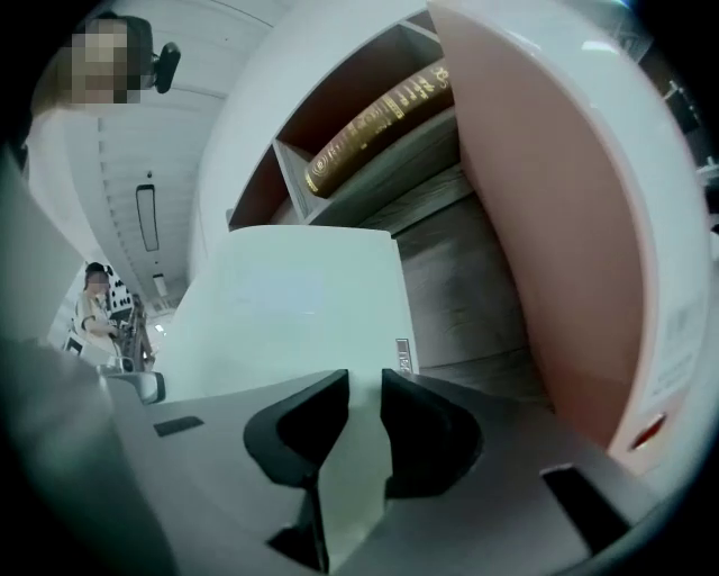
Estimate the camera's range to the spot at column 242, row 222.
44.0 cm
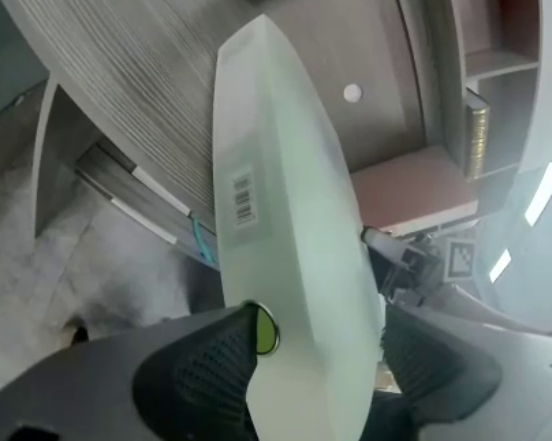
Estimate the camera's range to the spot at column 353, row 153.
57.9 cm
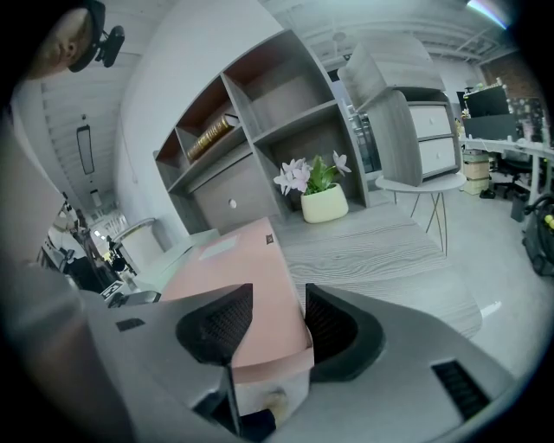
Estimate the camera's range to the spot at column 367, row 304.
6.2 cm
